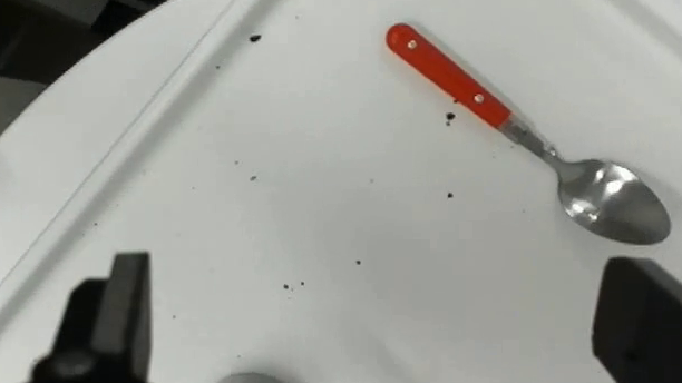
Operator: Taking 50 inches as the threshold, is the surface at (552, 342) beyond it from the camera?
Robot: no
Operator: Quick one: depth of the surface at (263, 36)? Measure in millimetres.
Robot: Estimated at 512 millimetres.
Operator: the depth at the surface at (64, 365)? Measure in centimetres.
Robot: 11.0 centimetres.
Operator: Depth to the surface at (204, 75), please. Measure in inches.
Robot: It's roughly 19.9 inches from the lens.
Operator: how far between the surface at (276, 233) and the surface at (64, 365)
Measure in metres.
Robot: Roughly 0.409 metres.
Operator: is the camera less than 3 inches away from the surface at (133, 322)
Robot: no
